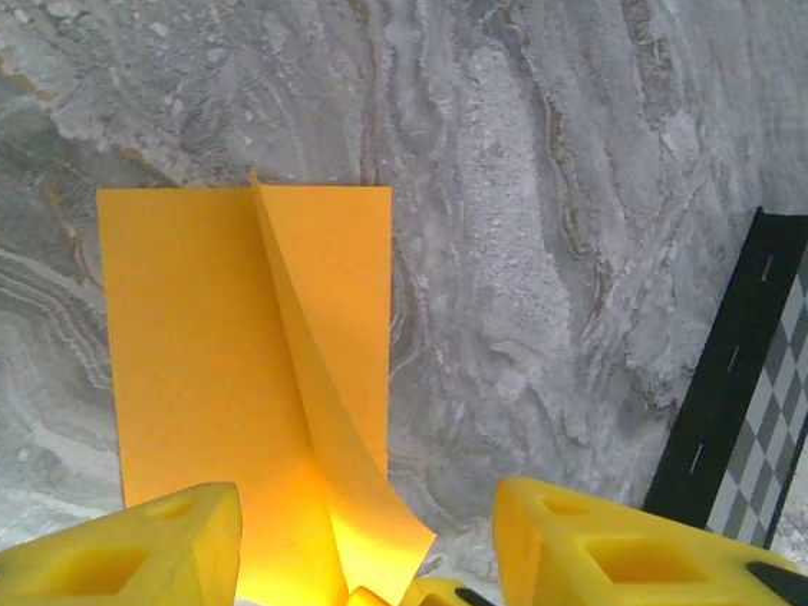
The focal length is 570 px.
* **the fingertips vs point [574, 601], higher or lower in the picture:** higher
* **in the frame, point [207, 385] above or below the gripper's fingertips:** above
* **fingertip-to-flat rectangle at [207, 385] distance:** 8.8cm
